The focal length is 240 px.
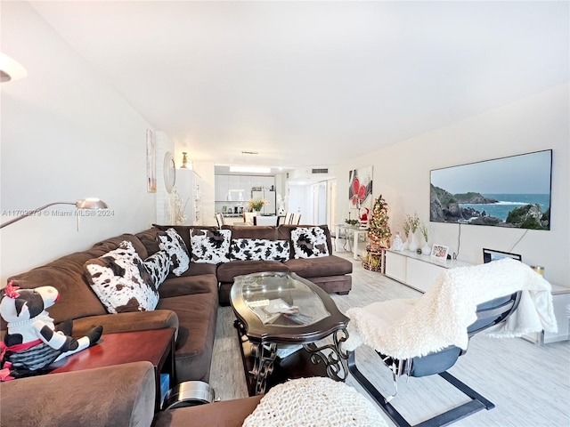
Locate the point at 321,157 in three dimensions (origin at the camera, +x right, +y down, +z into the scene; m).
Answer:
(0.88, -1.38, 5.87)

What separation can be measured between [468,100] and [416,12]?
1.70 metres

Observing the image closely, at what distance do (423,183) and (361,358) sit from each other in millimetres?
3010

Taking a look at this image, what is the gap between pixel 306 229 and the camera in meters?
3.69

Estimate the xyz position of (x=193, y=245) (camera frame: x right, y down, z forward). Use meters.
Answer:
(-1.21, 0.42, 3.20)

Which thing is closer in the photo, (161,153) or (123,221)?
(123,221)

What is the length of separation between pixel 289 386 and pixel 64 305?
1.22 m

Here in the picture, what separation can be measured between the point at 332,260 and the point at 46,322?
9.56 ft

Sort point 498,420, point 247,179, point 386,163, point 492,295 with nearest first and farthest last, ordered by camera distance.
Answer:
1. point 492,295
2. point 498,420
3. point 386,163
4. point 247,179

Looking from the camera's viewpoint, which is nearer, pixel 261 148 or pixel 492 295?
pixel 492 295

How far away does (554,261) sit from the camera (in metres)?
2.34

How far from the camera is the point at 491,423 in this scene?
138 cm

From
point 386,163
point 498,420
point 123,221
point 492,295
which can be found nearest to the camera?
point 492,295

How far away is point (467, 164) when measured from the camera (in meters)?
3.16

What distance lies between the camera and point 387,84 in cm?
229

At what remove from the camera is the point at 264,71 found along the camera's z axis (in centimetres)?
209

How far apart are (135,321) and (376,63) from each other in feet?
8.06

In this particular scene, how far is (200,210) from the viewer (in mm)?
6910

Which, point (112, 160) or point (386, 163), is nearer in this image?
point (112, 160)

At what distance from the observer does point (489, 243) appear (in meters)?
2.92

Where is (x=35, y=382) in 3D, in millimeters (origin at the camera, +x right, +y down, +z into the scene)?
(-746, 507, 719)

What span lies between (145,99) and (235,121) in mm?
1098

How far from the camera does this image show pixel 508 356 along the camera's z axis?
2.00 metres
